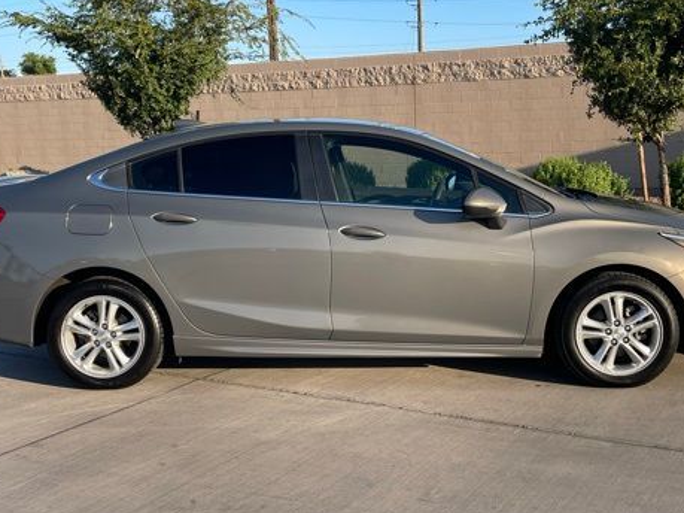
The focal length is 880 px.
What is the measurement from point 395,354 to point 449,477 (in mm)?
1407

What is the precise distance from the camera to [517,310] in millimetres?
5279

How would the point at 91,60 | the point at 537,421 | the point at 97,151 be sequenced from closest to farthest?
the point at 537,421
the point at 91,60
the point at 97,151

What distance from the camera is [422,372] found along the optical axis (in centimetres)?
585

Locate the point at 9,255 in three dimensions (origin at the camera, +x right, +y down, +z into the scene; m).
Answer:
(-2.07, -0.01, 5.53)

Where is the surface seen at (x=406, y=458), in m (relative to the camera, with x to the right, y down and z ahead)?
(0.32, 1.00, 4.38)

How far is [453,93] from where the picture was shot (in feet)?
61.3

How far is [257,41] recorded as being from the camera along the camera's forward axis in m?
15.8

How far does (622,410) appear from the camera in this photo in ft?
16.4

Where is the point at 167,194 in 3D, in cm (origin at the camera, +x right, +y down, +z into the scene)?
(-109, -39, 553)

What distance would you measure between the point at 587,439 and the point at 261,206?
7.67ft

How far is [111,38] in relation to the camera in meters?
14.8

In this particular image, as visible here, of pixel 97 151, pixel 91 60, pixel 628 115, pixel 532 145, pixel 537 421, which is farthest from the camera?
pixel 97 151

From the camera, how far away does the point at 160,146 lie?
5648 mm

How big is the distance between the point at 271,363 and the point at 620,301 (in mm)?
2378

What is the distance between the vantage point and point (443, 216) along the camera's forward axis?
5.30m

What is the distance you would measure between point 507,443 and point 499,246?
123cm

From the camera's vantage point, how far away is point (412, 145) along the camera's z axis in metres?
5.47

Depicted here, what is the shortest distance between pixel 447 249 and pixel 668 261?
4.29 feet

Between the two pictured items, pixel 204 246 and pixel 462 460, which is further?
pixel 204 246

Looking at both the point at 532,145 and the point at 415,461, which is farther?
the point at 532,145

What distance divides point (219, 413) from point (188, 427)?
0.85 feet

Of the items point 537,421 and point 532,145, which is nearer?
point 537,421
